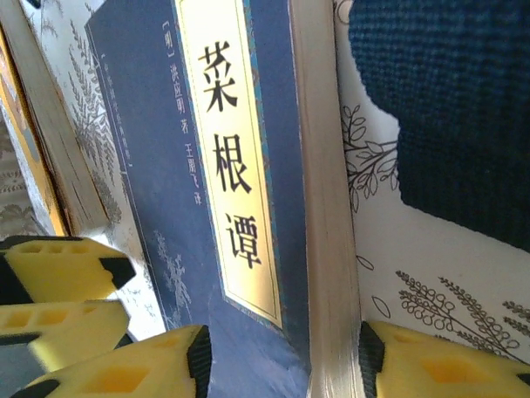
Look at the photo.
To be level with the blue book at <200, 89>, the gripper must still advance 31 millimeters.
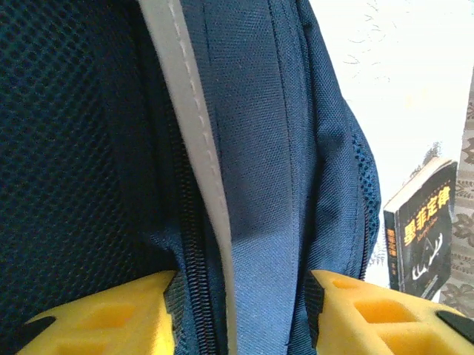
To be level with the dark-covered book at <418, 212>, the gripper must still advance 228 millimeters.
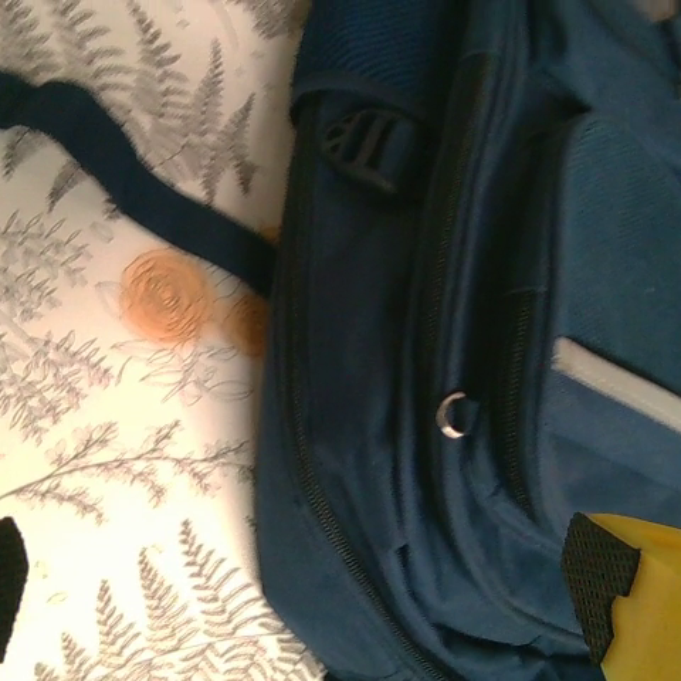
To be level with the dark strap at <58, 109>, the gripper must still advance 151 millimeters.
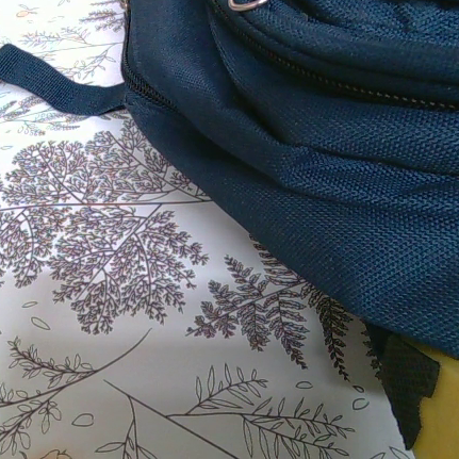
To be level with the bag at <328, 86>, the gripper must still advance 22 millimeters.
